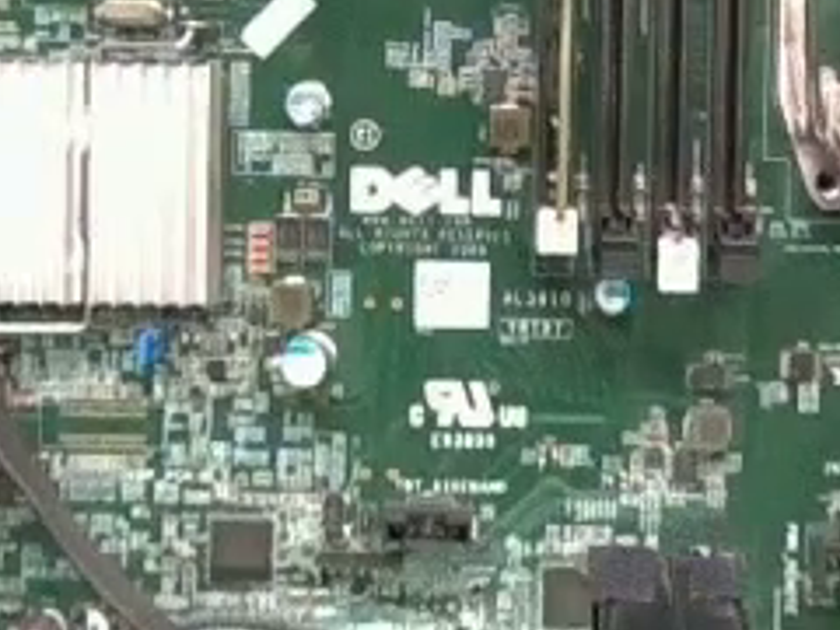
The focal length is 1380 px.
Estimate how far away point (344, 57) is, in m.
0.243
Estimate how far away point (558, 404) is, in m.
0.245
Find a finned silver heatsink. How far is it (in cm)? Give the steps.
Pixel: (89, 183)
Edge pixels: (80, 61), (80, 306)
Span in the image = 306 − 61 = 245 px
Real span ≈ 4.1 cm
Distance from the camera = focal length × real span / span in the image = 1380 × 4.1 / 245 = 23.1 cm
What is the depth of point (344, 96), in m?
0.243
